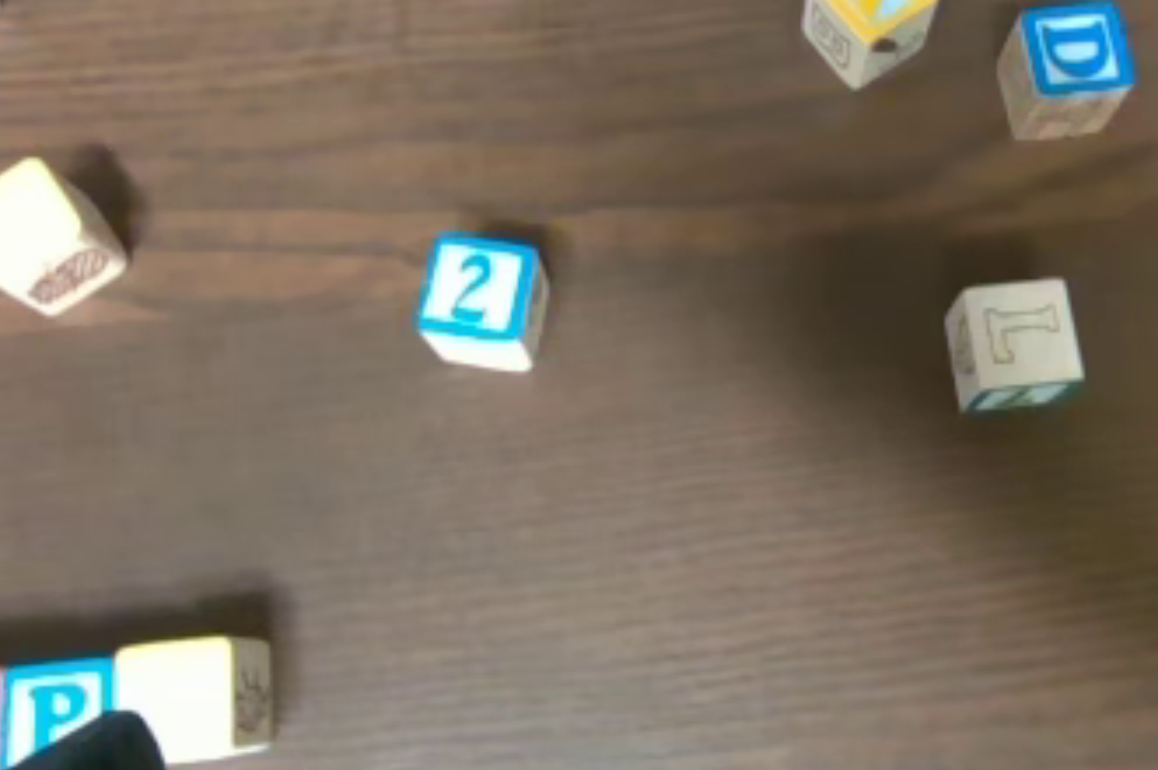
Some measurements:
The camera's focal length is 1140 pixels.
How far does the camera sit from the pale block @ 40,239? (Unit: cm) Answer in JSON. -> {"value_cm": 33}
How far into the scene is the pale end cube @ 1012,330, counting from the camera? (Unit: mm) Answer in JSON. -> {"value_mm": 321}
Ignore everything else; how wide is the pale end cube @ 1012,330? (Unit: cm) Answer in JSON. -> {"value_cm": 3}
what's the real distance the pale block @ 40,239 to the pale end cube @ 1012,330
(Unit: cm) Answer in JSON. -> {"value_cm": 28}
